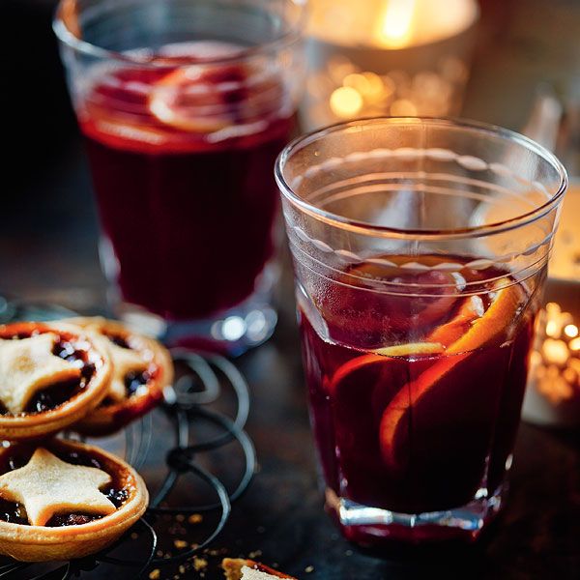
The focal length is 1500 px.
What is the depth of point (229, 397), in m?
0.52
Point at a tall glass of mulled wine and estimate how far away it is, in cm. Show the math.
Location: (418, 312)
Endpoints: (412, 541), (420, 121)
Span in pixels = sqrt((420 - 412)^2 + (541 - 121)^2) = 420 px
Actual span: about 12.1 cm
Depth = focal length * actual span / span in pixels = 1500 * 12.1 / 420 = 43.2 cm
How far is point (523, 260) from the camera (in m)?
0.41
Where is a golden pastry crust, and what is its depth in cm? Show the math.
Location: (136, 400)
Endpoints: (118, 429), (134, 333)
Span in pixels = sqrt((134 - 118)^2 + (429 - 333)^2) = 97 px
Actual span: about 3.1 cm
Depth = focal length * actual span / span in pixels = 1500 * 3.1 / 97 = 47.9 cm
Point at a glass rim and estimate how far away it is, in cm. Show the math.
Location: (420, 233)
Endpoints: (275, 175), (567, 184)
Span in pixels = sqrt((567 - 275)^2 + (184 - 175)^2) = 292 px
Actual span: about 7.9 cm
Depth = focal length * actual span / span in pixels = 1500 * 7.9 / 292 = 40.6 cm
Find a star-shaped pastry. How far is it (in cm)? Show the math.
Location: (123, 369)
Endpoints: (116, 401), (128, 348)
Span in pixels = sqrt((128 - 116)^2 + (401 - 348)^2) = 54 px
Actual span: about 1.7 cm
Depth = focal length * actual span / span in pixels = 1500 * 1.7 / 54 = 47.2 cm
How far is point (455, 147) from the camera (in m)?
0.46
